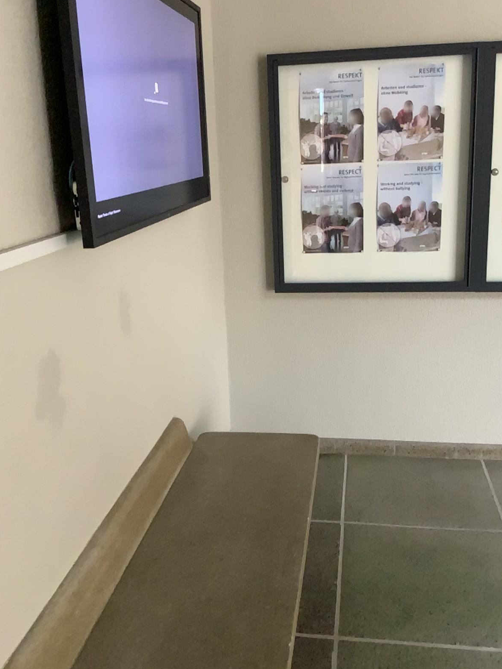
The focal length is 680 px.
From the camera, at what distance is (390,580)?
2.56m

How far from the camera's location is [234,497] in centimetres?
230

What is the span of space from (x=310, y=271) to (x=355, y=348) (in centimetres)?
46

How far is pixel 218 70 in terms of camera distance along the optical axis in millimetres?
3191

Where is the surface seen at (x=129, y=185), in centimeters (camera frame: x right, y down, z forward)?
(-34, -41, 186)

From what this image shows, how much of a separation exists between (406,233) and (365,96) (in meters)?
0.67

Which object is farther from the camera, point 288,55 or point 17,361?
point 288,55

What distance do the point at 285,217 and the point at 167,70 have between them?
1234 mm

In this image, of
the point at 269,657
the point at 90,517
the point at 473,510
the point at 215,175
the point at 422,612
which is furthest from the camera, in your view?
the point at 215,175

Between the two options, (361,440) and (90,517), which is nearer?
(90,517)

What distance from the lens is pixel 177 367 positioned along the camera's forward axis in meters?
2.66

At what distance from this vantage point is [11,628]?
4.78ft

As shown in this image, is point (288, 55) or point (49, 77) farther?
point (288, 55)

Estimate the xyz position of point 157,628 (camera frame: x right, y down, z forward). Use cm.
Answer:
(-23, 72, 171)

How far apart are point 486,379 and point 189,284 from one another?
160 cm

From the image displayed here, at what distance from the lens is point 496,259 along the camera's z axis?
3213mm

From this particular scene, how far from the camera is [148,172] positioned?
1.99 m

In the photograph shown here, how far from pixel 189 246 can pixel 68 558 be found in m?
1.43

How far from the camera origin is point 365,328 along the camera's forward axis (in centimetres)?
342

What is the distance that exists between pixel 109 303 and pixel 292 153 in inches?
61.8

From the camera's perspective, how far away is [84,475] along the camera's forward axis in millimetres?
1808

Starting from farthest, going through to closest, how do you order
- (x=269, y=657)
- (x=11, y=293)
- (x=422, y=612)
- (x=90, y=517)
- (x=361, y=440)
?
(x=361, y=440)
(x=422, y=612)
(x=90, y=517)
(x=269, y=657)
(x=11, y=293)

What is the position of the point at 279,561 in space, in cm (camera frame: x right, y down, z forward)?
(8, 64, 195)
